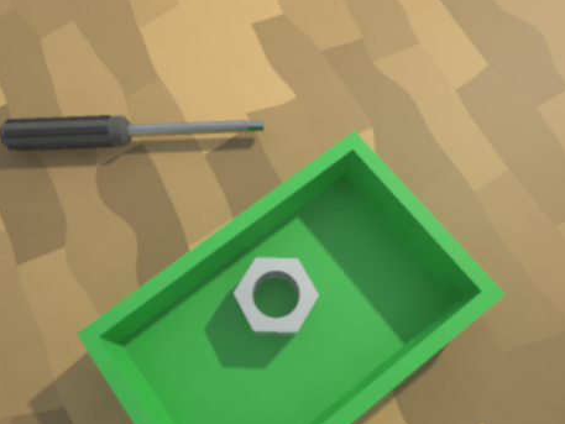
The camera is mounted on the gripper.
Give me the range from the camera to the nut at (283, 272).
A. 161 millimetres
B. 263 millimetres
B. 263 millimetres
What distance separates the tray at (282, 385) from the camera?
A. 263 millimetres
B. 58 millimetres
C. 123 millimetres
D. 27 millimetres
A. 263 millimetres
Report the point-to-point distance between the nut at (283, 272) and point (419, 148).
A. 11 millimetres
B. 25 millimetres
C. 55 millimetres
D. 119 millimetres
D. 119 millimetres
